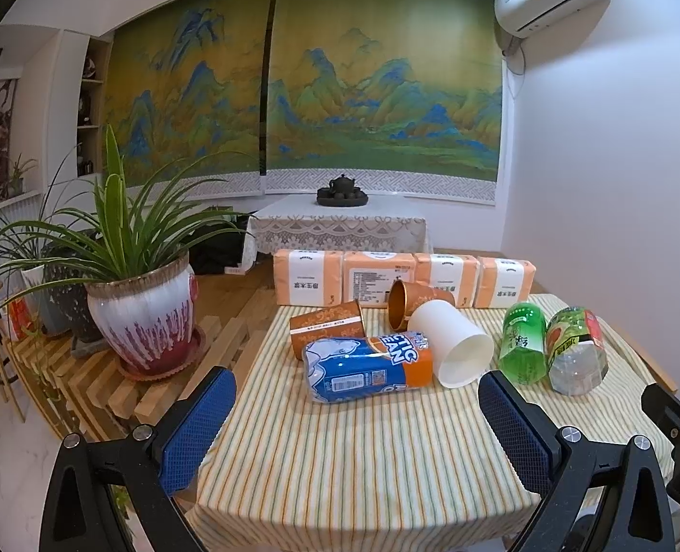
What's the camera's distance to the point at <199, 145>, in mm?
1684 mm
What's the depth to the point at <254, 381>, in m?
0.318 m
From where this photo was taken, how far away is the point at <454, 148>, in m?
1.618 m
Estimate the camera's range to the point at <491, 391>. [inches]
3.7 in
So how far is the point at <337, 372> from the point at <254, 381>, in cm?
11.7 cm
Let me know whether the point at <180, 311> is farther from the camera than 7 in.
Yes
